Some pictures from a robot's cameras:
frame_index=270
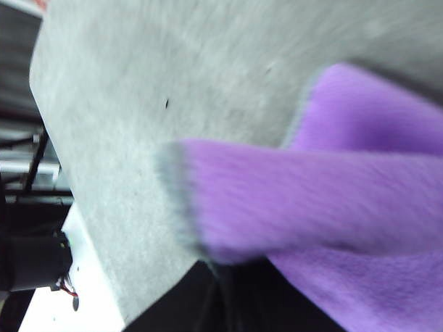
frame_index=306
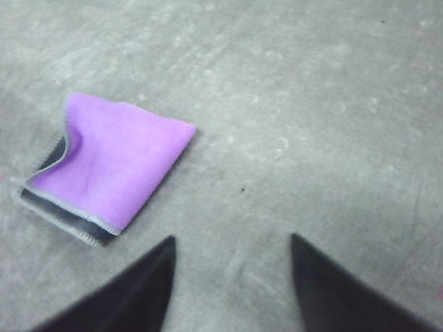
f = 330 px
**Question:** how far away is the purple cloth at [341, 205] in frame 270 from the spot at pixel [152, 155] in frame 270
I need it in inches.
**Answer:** Around 8.6 in.

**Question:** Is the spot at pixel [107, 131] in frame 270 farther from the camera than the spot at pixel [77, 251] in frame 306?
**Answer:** Yes.

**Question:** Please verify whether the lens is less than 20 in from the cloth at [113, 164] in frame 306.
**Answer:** Yes.

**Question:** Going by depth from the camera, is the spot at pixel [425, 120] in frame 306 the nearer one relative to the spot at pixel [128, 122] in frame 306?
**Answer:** Yes.

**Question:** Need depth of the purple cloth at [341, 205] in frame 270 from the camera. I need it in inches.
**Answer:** Around 4.3 in.

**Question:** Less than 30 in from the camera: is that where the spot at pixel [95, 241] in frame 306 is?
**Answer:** Yes.

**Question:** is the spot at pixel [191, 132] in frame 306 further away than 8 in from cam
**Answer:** Yes.

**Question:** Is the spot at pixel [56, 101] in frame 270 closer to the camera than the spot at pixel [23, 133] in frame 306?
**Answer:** No.

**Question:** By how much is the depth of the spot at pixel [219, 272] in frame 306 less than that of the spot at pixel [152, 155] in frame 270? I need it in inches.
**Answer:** 2.1 in.

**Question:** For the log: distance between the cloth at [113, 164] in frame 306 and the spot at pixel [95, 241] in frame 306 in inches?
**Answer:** Around 2.9 in.

